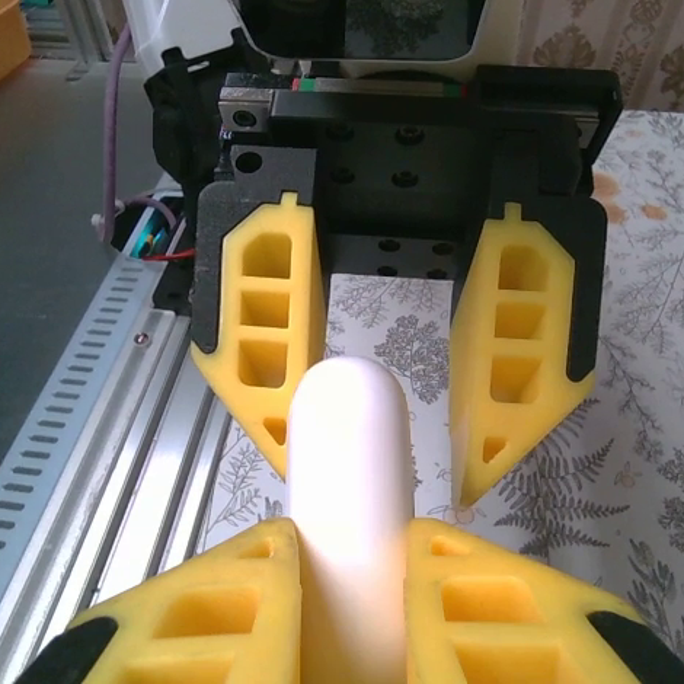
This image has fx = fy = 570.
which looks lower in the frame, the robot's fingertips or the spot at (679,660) the spot at (679,660)
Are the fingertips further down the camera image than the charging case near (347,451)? yes
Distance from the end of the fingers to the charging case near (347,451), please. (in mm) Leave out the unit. 18
